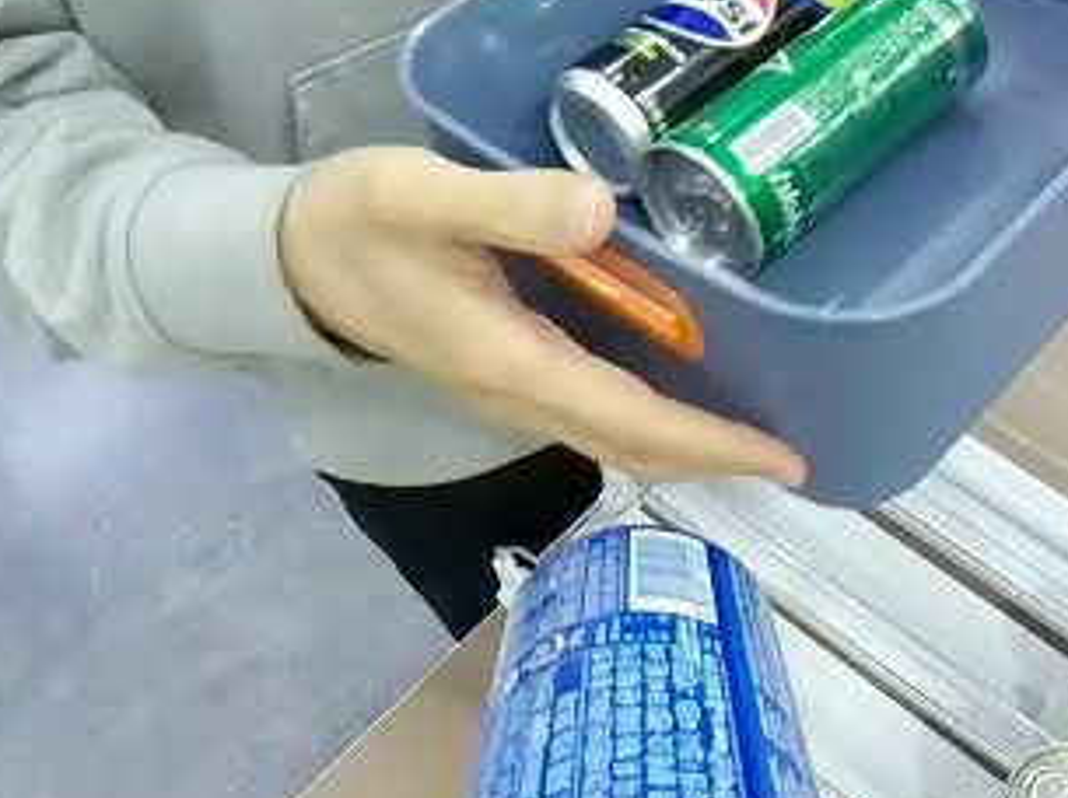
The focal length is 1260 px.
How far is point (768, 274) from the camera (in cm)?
41.2
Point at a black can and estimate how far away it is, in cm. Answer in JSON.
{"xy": [761, 1], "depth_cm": 41.7}
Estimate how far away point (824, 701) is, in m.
0.599
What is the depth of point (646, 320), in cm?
34.4
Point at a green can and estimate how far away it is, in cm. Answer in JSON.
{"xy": [793, 141], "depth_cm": 38.1}
